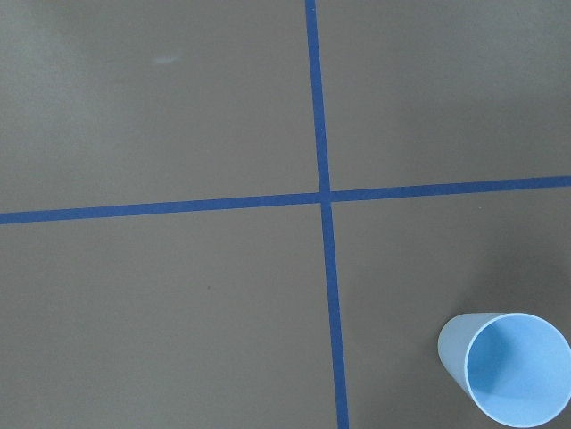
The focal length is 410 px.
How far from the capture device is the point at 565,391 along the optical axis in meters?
0.29

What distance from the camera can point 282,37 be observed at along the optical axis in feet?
1.31

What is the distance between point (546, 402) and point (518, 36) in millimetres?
328

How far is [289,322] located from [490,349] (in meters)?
0.18

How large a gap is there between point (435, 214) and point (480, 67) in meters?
0.15

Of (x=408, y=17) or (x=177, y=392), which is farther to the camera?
(x=408, y=17)

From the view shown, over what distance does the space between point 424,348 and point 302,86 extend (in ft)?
0.87

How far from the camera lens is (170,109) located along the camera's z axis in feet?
1.29

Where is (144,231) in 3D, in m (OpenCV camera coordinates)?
(-0.130, 0.014, 0.381)

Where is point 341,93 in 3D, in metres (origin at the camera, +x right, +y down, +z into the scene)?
(0.053, -0.117, 0.394)

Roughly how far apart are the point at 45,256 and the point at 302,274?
0.24 m

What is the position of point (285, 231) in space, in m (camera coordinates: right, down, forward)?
(0.000, 0.014, 0.381)

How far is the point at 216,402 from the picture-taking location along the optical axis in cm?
36.6

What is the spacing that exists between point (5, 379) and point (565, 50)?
606 mm

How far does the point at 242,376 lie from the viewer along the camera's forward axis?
0.37 meters

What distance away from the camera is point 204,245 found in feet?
1.25

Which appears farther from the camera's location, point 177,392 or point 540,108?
point 540,108

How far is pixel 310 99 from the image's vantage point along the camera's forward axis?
0.39 m

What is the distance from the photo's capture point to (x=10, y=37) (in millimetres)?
399

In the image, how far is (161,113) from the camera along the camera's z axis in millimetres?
392
